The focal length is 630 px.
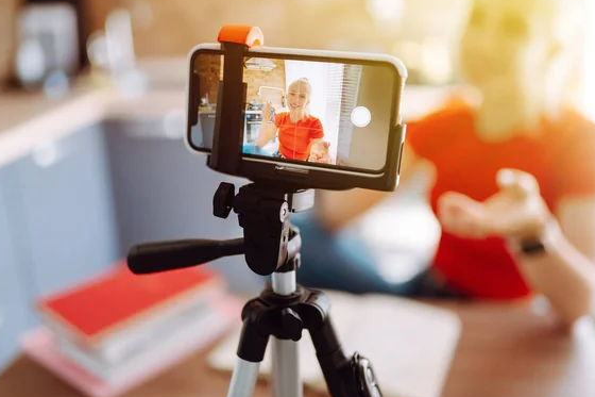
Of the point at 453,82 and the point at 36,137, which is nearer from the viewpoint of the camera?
the point at 36,137

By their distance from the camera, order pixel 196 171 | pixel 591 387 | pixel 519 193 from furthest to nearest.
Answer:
1. pixel 196 171
2. pixel 519 193
3. pixel 591 387

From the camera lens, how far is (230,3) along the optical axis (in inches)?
94.6

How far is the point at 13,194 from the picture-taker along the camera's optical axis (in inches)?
71.2

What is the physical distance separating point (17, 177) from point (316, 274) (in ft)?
3.08

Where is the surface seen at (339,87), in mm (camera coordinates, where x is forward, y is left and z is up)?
(559, -37, 99)

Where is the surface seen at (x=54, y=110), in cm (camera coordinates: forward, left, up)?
(195, 76, 28)

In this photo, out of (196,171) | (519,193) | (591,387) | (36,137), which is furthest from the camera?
(196,171)

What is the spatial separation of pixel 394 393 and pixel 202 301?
364 millimetres

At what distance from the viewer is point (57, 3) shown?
240 centimetres

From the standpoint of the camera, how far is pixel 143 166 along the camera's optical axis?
223cm

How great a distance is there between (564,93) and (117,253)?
1.66 m

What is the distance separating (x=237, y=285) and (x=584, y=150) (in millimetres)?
1317

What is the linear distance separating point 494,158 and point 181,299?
78 centimetres

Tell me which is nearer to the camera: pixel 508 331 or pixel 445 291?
pixel 508 331

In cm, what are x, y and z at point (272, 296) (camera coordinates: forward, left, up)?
(63, 3, -10)

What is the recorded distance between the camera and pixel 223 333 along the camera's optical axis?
3.36 ft

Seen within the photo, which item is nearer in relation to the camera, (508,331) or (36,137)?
(508,331)

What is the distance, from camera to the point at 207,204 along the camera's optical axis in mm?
2207

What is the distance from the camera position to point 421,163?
1.56 meters

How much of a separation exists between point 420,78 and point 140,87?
1055 mm

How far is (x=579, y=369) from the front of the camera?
90cm

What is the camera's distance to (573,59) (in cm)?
161
